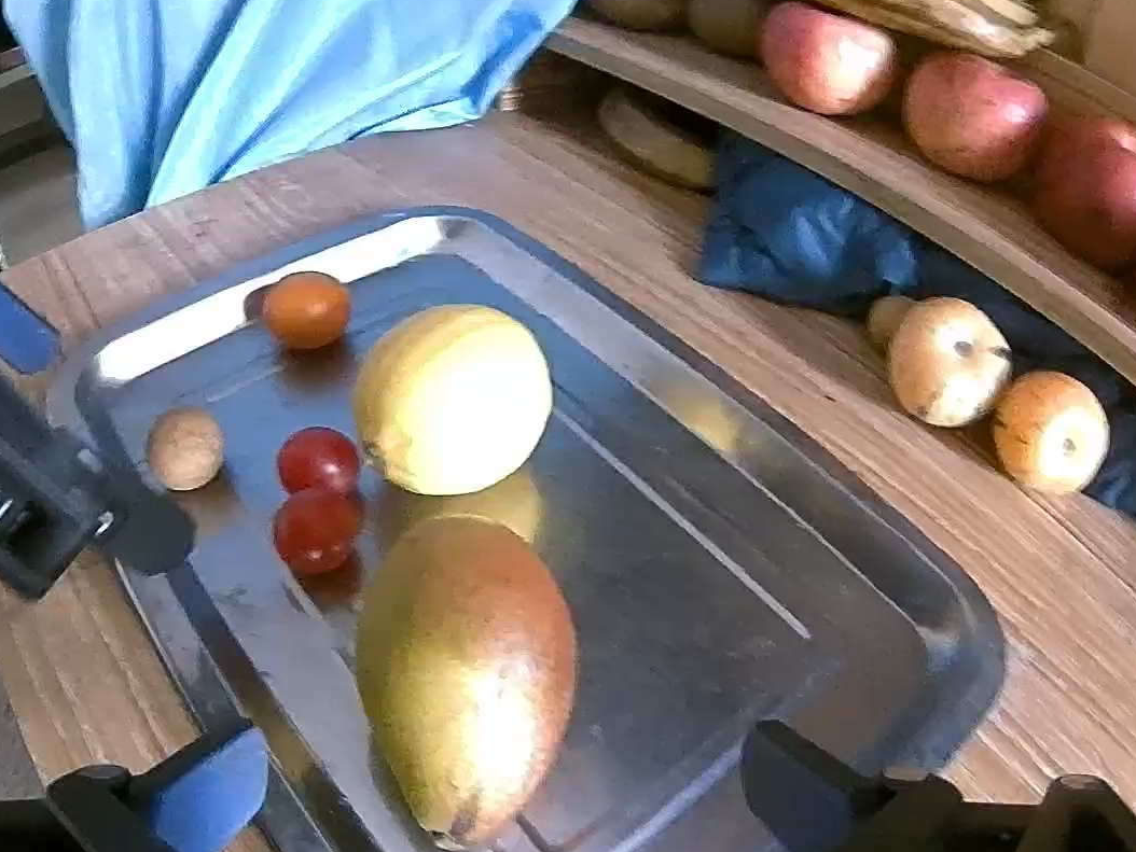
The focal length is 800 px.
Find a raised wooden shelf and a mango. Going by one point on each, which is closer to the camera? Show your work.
Raised wooden shelf: pixel (926, 214), depth: about 26.9 cm
Mango: pixel (465, 672), depth: about 15.7 cm
Comparison: 15.7 < 26.9
Closer: mango
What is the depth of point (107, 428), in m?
0.258
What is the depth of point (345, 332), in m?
0.296
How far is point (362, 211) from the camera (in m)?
0.357
